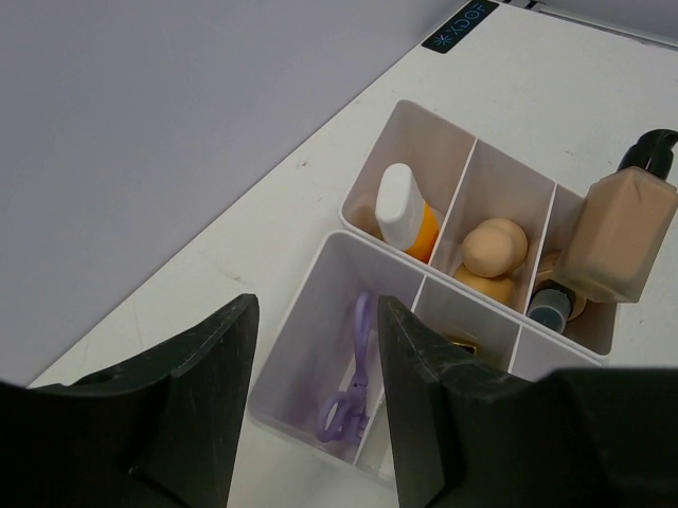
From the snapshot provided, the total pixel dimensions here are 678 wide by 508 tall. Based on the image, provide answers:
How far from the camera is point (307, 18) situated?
347 millimetres

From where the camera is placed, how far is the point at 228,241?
0.379m

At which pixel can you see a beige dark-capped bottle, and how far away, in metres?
(620,238), 0.215 metres

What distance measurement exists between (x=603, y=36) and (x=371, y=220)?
0.400 m

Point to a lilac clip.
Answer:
(355, 386)

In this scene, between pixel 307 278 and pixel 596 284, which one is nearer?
pixel 307 278

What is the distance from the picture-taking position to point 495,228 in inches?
10.54

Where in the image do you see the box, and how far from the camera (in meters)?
(295,339), 0.193 meters

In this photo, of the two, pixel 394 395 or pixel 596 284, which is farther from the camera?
pixel 596 284

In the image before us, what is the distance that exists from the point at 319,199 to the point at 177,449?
32.4 cm

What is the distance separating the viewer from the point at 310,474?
27.3cm

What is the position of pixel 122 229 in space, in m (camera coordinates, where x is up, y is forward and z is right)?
(0.023, 0.329, -0.166)

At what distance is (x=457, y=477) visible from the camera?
63 millimetres

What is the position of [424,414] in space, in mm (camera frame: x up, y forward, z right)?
(-28, 75, 17)

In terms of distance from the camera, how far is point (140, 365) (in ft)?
0.273

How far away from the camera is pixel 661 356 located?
0.892ft

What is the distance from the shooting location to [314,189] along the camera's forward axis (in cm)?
39.3

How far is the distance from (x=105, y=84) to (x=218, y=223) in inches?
6.20

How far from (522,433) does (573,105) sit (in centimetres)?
43.9

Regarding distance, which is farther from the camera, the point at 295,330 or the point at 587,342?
the point at 587,342

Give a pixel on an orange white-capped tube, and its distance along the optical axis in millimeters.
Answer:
[405, 212], 189 millimeters
